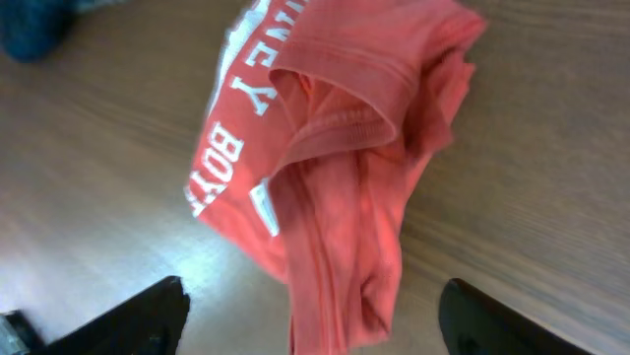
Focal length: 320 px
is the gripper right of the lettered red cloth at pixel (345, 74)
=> no
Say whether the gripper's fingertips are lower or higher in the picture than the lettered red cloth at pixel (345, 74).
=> The gripper's fingertips are lower in the picture.
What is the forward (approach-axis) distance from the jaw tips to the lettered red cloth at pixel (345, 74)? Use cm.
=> Only counting the approach direction, the lettered red cloth at pixel (345, 74) is forward of the fingertip plane by 9.6cm.
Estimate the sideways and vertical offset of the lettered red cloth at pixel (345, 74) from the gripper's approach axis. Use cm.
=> The alignment correction needed for the lettered red cloth at pixel (345, 74) in the gripper's frame is 1.6cm right and 5.1cm up.
